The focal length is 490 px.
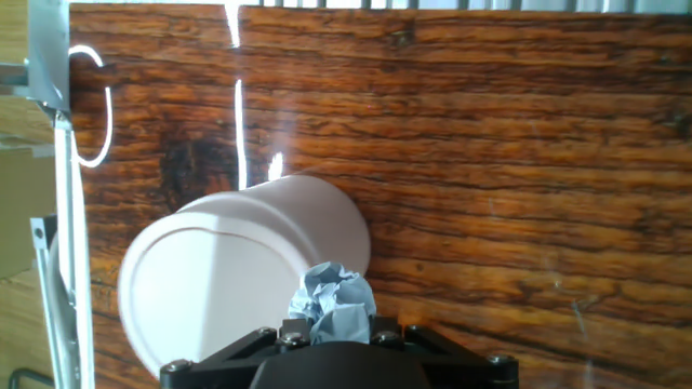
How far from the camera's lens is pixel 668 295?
37.8cm

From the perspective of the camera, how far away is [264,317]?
31.3 cm

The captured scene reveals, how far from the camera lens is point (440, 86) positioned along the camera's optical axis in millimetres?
402

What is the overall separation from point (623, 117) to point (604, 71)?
3.7cm

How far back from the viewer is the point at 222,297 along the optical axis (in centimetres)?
30.9

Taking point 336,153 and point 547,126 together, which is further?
point 336,153

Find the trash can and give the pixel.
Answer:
[234, 282]

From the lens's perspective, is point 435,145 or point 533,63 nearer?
point 533,63

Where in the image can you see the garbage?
(332, 303)

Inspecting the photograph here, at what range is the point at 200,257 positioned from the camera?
12.00 inches

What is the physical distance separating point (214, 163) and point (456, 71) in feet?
0.797

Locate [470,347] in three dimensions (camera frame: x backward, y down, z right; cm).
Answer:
(-43.1, 13.9, 10.7)

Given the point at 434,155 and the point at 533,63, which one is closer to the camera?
the point at 533,63

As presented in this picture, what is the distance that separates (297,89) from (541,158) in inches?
8.46

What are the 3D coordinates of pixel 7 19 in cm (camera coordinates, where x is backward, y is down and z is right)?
(-150.3, -52.3, -105.5)

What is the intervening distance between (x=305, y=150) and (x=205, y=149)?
104mm

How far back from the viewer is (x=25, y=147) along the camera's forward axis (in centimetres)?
146.7

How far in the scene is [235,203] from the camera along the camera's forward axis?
0.315 metres

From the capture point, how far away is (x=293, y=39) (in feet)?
1.418
